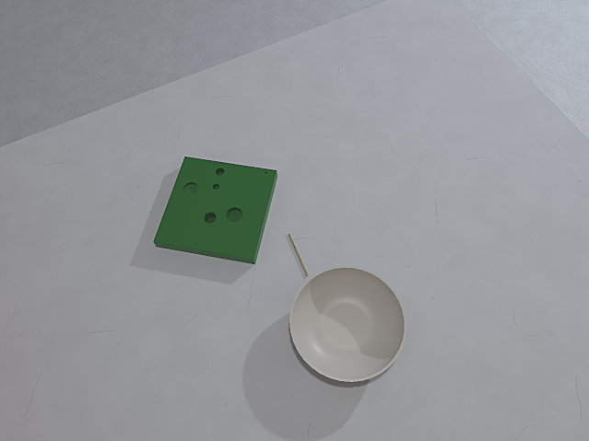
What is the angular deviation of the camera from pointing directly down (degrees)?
26
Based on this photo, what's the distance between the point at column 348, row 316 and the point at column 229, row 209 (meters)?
0.248
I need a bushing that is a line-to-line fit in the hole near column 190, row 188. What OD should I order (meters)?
0.025
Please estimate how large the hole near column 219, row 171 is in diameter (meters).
0.015
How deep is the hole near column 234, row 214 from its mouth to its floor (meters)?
0.010
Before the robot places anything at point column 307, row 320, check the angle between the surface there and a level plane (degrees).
34
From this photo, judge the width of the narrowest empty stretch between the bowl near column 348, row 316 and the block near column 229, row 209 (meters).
0.088
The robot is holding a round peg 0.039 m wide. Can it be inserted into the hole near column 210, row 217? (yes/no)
no
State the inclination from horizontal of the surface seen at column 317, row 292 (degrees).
41
